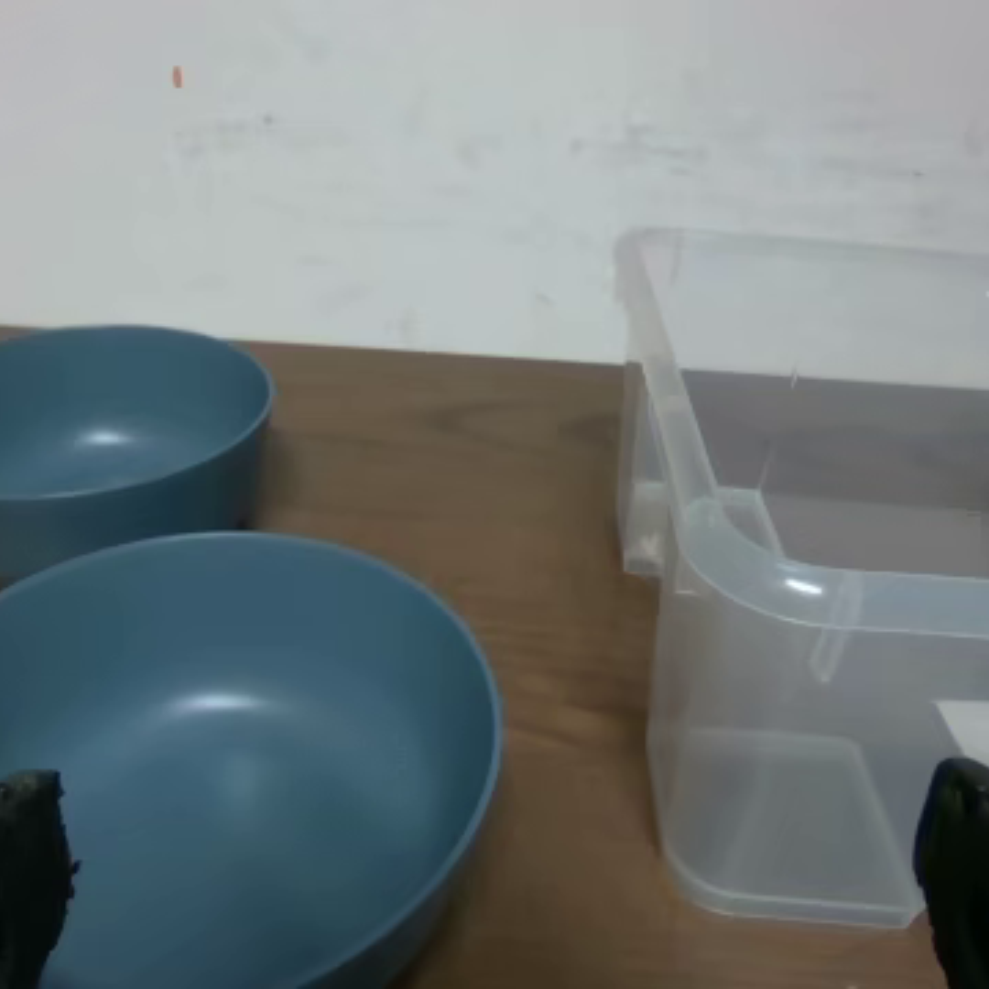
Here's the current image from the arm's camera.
[request] What lateral offset separates the blue bowl at pixel (x=64, y=443) from the gripper's fingertips? Roughly is fine.
[reply] Left: 8 in
[request] Give the along-axis distance from the fingertip plane to the blue bowl at pixel (x=64, y=443). Roughly is fine.
[reply] 14 in
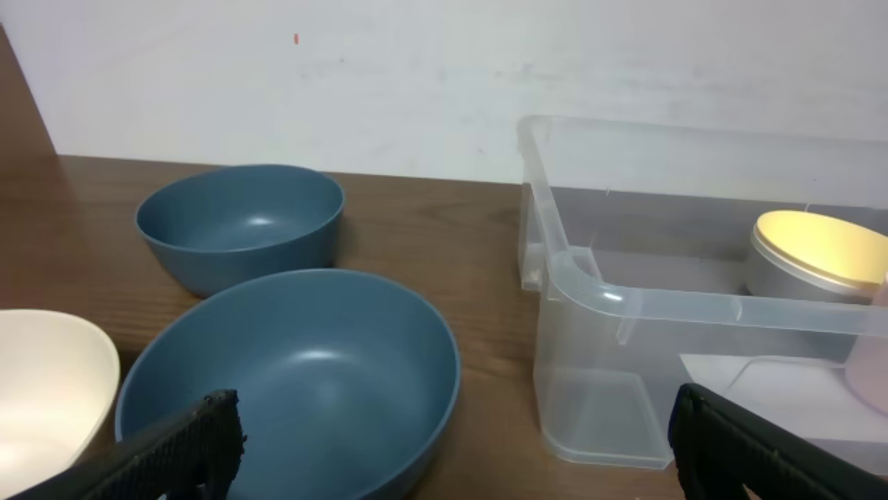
[request] What lateral offset separates the blue bowl at pixel (x=239, y=224) from the gripper's fingertips? Roughly is fine.
[reply] Left: 8 in
[request] Give the along-axis distance from the fingertip plane to the blue bowl at pixel (x=239, y=224). Roughly is fine.
[reply] 14 in
